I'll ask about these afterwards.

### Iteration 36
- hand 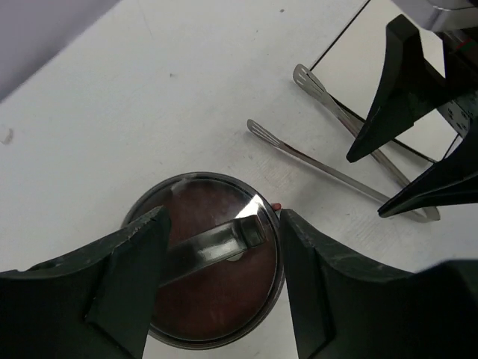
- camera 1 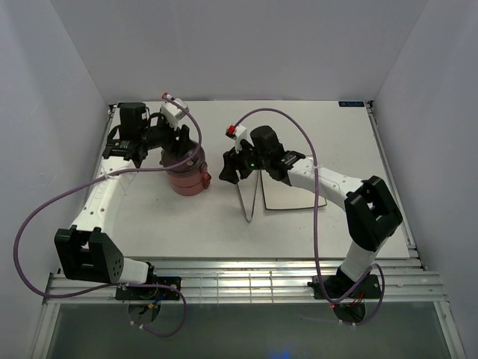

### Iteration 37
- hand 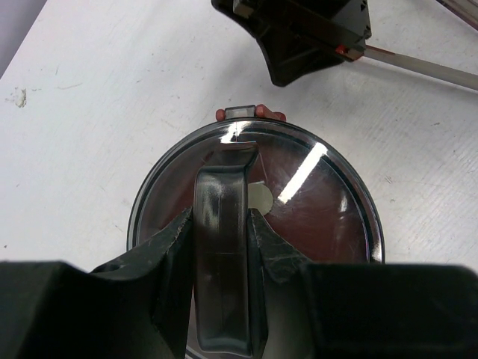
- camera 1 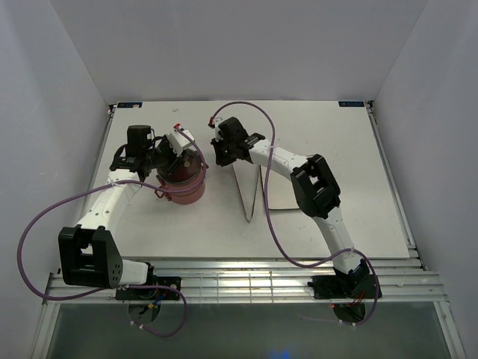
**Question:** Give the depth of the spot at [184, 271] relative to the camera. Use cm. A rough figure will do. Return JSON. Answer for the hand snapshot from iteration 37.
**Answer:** {"answer_cm": 10}

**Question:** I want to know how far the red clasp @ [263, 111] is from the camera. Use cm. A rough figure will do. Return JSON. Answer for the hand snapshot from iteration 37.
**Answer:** {"answer_cm": 17}

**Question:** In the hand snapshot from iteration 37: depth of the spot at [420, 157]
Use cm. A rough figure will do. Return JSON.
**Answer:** {"answer_cm": 27}

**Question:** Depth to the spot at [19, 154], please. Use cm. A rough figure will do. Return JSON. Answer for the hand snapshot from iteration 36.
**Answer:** {"answer_cm": 42}

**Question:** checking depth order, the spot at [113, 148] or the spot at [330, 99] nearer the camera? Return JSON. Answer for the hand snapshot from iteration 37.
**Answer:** {"answer": "spot at [330, 99]"}

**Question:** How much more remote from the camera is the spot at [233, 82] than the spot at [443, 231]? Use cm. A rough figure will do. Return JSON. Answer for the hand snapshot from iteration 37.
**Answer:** {"answer_cm": 6}

